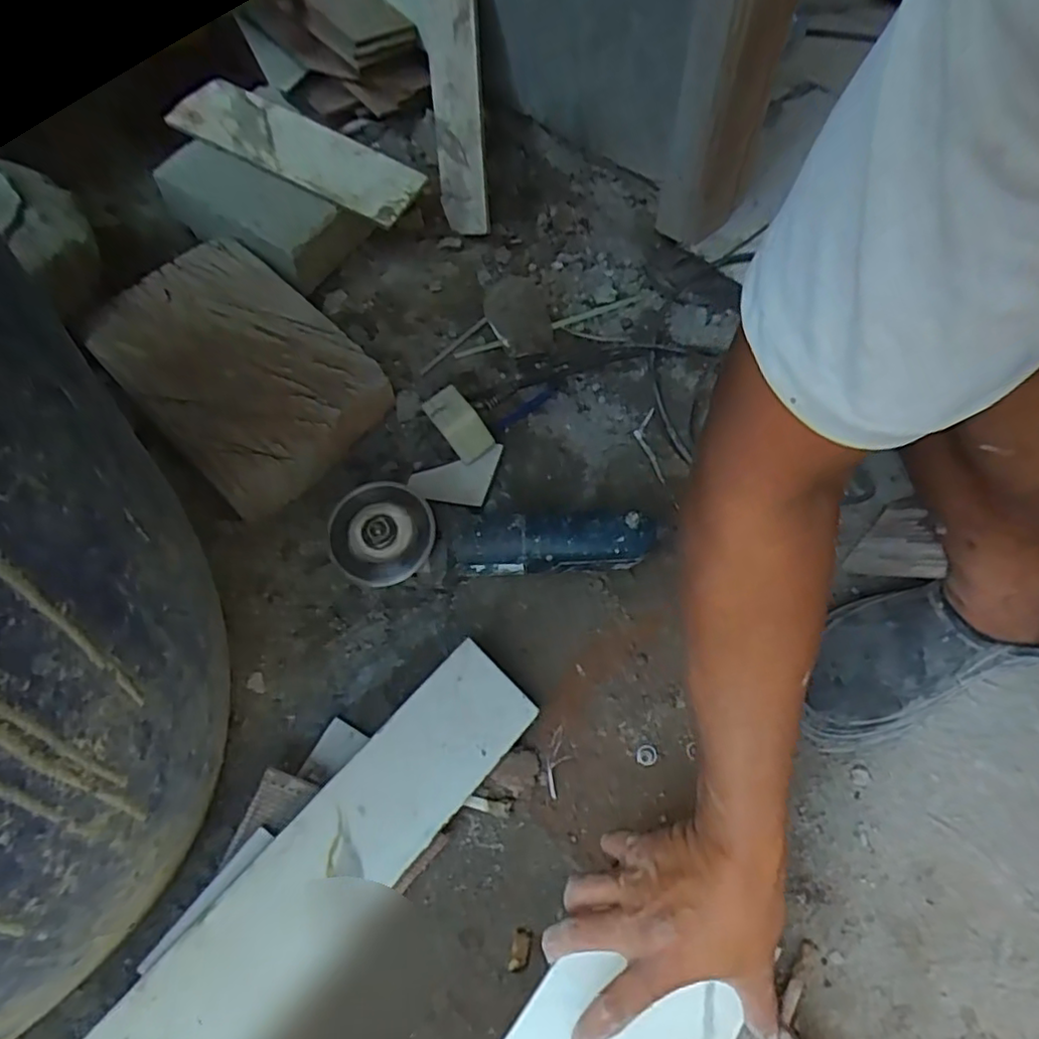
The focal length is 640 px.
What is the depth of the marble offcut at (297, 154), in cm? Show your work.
Edge pixels: (186, 96), (412, 203)
Physical span ≈ 30.6 cm
Apparent span = √((412 - 186)² + (203 - 96)²) = 250 px
Depth = focal length × physical span / apparent span = 640 × 30.6 / 250 = 78.3 cm
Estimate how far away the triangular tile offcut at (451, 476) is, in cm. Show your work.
Edge pixels: (406, 484), (503, 450)
Physical span ≈ 10.8 cm
Apparent span = √((503 - 406)² + (484 - 450)²) = 103 px
Depth = focal length × physical span / apparent span = 640 × 10.8 / 103 = 67.1 cm
